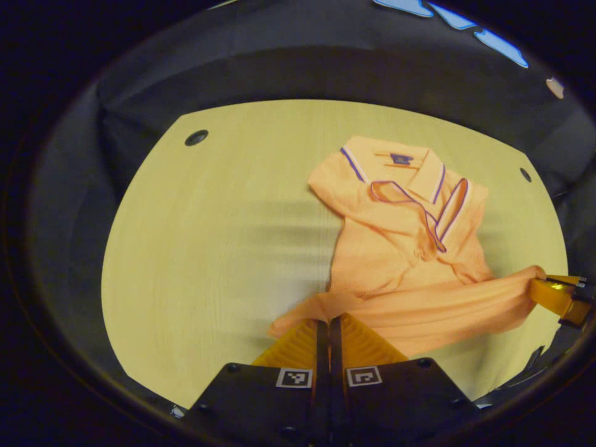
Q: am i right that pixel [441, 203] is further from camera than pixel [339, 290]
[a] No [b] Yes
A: b
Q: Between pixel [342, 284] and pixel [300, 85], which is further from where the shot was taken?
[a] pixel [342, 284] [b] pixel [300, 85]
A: b
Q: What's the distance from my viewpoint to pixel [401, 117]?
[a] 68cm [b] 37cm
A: b
